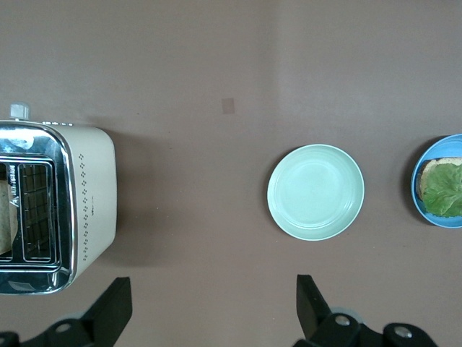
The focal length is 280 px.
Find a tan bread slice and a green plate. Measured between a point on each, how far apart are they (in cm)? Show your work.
Tan bread slice: at (432, 162), depth ~ 57.3 cm
Green plate: at (316, 183), depth ~ 57.6 cm
Gap across the image ~ 24.3 cm
Depth gap = 57.6 - 57.3 = 0.3 cm
Distance = sqrt(gap across the image**2 + depth gap**2) = sqrt(24.3**2 + 0.3**2) = 24.3 cm
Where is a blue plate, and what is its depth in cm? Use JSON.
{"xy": [446, 147], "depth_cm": 57.7}
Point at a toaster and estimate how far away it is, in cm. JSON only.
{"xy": [58, 182], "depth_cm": 37.8}
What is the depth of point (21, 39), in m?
0.516
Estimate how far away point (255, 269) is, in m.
0.605
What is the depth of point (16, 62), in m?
0.522
